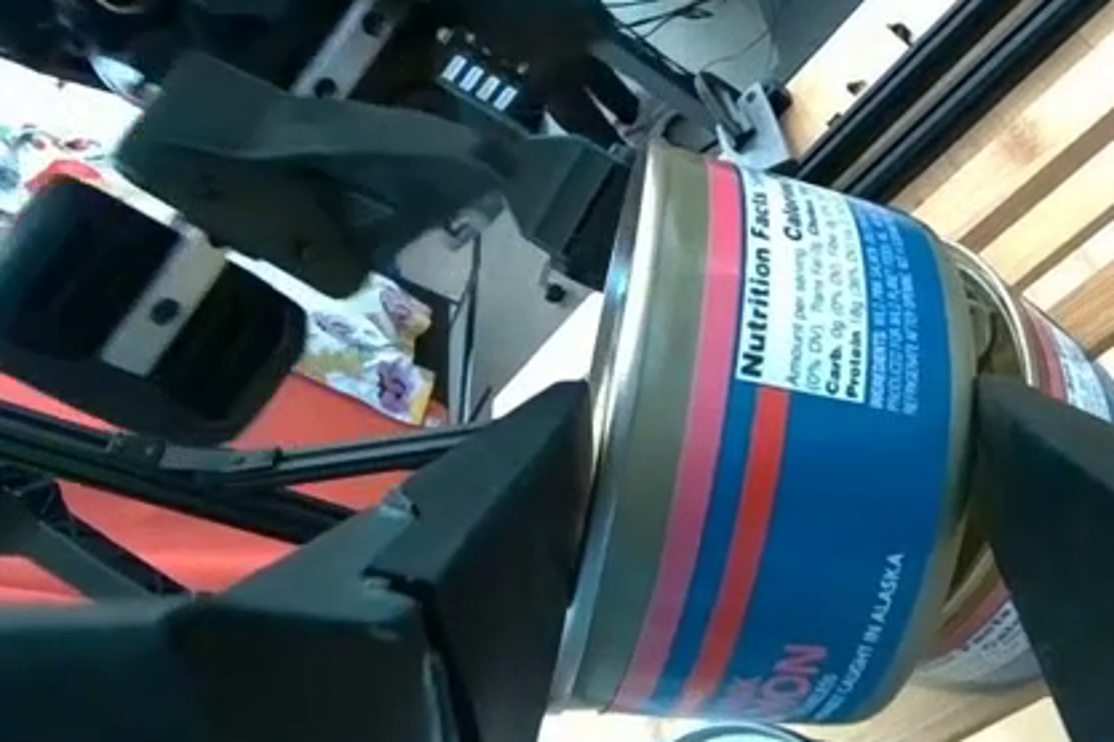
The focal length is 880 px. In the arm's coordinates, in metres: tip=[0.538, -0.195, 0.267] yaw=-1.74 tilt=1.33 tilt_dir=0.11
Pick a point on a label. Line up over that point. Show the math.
Label: pixel (794, 441)
Where the gripper would land: (774, 433)
Gap right in the image ~ 0.007 m
Gap up in the image ~ -0.008 m
Image right, in the arm's axes = (cos(yaw), sin(yaw)) = (cos(-1.74), sin(-1.74)) = (-0.168, -0.986)
Image up, in the arm's axes = (-sin(yaw), cos(yaw)) = (0.986, -0.168)
Move = gap right * image right + gap up * image up = 0.007 * (-0.168, -0.986) + (-0.008) * (0.986, -0.168) = (-0.009, -0.006) m
Goal = tip + move = (0.538, -0.195) + (-0.009, -0.006) = (0.529, -0.201) m
Distance to move = sqrt((-0.009)**2 + (-0.006)**2) = 0.011 m
Lined up to begin with (within 0.02 m)? 0.011 < 0.02, so yes
